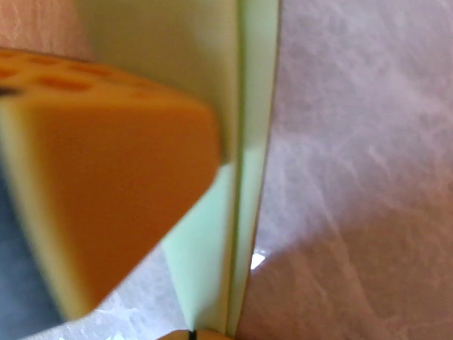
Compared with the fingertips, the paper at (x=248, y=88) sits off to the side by 0.4 in right.
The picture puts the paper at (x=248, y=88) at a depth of 2.6 in.
